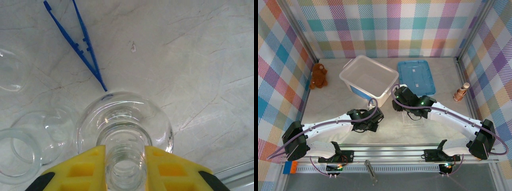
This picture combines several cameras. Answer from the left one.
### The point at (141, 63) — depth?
6.5 inches

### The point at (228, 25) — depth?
6.5 inches

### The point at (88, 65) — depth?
6.4 inches

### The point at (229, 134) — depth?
6.9 inches

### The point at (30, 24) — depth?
6.3 inches

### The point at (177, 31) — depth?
6.4 inches

